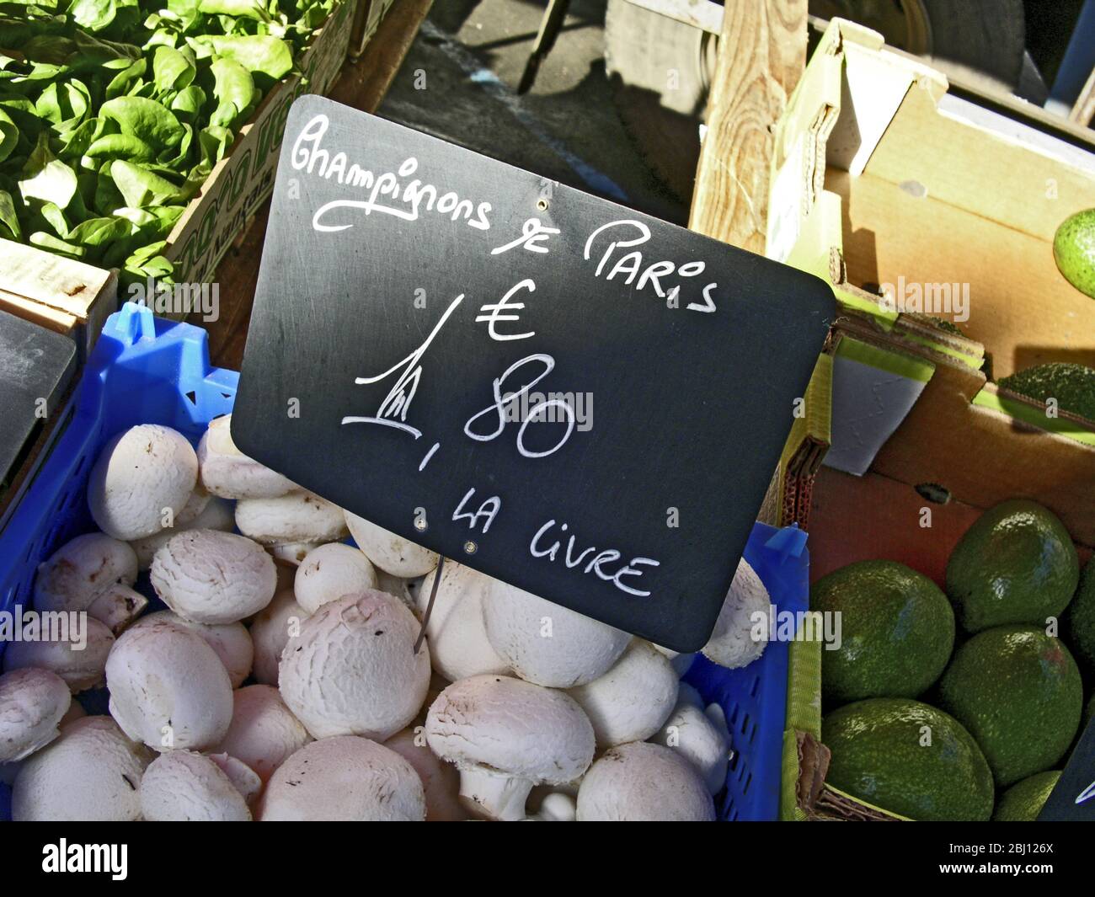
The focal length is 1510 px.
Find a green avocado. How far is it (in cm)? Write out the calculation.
Location: (907, 759)
Endpoints: (821, 724), (992, 797)
Size in pixels = √((992 - 821)² + (797 - 724)²) = 186 px
Actual size ≈ 7.5 cm
Distance from the camera = focal length · actual size / size in pixels = 1510 · 7.5 / 186 = 60.9 cm
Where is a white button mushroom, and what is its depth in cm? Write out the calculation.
Location: (507, 740)
Endpoints: (426, 728), (592, 754)
Size in pixels = √((592 - 426)² + (754 - 728)²) = 168 px
Actual size ≈ 6.1 cm
Distance from the camera = focal length · actual size / size in pixels = 1510 · 6.1 / 168 = 54.8 cm
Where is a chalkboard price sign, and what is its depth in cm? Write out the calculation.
Location: (521, 372)
Endpoints: (267, 237), (762, 495)
Size in pixels = √((762 - 267)² + (495 - 237)²) = 558 px
Actual size ≈ 19.0 cm
Distance from the camera = focal length · actual size / size in pixels = 1510 · 19.0 / 558 = 51.4 cm
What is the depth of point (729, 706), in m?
0.626
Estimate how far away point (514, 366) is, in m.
0.513
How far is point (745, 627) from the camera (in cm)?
59.1
